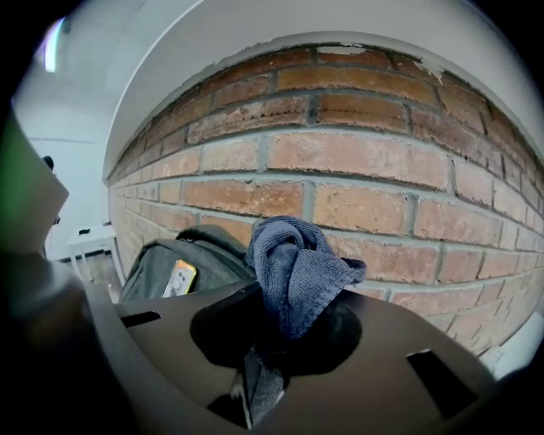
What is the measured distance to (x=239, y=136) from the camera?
16.3 cm

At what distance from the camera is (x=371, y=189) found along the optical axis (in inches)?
4.60

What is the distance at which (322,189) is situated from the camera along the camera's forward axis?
13.5 centimetres

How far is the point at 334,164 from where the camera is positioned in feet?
0.42

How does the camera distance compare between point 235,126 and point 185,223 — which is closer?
point 235,126

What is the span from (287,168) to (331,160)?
0.05 metres

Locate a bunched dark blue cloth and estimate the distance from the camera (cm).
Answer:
(297, 271), 8.3 cm

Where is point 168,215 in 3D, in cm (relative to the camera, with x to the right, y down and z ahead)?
(-25.4, -0.2, 24.7)

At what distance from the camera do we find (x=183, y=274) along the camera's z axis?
12.7 centimetres

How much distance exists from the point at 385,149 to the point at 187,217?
0.32 metres

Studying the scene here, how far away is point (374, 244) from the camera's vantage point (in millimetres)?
120

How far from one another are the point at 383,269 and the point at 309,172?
0.14 meters

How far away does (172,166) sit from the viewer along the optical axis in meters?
0.23

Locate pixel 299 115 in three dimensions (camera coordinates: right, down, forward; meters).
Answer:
(0.026, -0.122, 0.132)

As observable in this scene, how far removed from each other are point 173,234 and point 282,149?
0.29 meters

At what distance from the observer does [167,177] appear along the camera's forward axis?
9.38 inches

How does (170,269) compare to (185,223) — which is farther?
(185,223)

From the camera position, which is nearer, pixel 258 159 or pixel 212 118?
pixel 258 159
